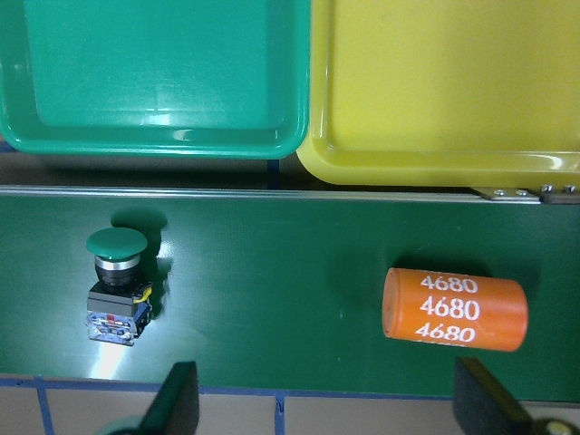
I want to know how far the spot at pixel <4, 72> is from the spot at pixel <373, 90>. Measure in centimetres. Around 29 centimetres.
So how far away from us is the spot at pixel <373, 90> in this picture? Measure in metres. Around 0.33 metres.
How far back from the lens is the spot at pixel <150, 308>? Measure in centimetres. Around 31 centimetres.
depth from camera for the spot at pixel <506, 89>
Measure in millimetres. Around 322 millimetres.
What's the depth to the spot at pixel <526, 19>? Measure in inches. Around 12 inches.
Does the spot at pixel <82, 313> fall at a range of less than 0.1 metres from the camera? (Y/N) N.
